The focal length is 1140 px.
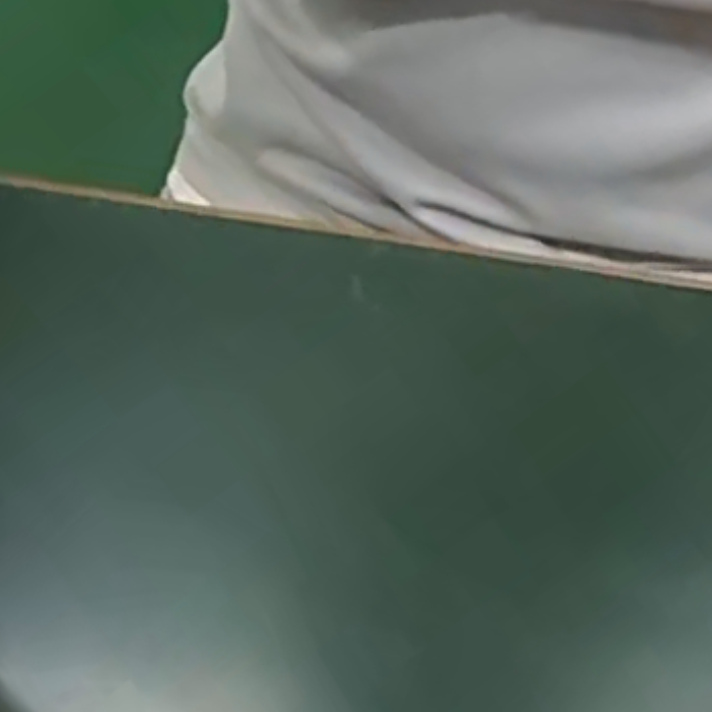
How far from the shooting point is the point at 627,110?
33.7cm

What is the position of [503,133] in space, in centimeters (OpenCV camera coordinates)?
(4.7, -7.1, 35.5)

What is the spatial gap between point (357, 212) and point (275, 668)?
0.710 feet

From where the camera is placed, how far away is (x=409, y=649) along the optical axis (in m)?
0.52

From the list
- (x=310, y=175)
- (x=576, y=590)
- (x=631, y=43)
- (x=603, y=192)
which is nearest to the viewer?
(x=631, y=43)

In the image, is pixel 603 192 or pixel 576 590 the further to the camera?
pixel 576 590

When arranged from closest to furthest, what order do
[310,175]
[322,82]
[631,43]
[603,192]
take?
[631,43] → [603,192] → [322,82] → [310,175]

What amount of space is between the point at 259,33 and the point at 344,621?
0.26m

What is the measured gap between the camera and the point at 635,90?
0.33 meters

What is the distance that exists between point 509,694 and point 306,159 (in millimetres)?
237

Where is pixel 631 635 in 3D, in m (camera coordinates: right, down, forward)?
(0.115, 0.115, 0.480)

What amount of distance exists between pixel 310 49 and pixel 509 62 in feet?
0.27

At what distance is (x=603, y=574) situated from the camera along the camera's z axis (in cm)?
50.2

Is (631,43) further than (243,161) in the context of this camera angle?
No

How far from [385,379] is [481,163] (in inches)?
8.62

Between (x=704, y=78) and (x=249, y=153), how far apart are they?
0.626 feet

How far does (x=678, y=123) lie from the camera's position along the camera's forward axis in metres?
0.33

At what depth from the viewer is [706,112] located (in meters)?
0.33

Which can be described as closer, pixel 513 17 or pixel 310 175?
pixel 513 17

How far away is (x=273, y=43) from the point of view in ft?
1.36

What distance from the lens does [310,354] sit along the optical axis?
0.58 metres

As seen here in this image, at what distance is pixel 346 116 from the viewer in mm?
395

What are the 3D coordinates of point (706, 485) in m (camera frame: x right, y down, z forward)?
(0.154, 0.056, 0.498)
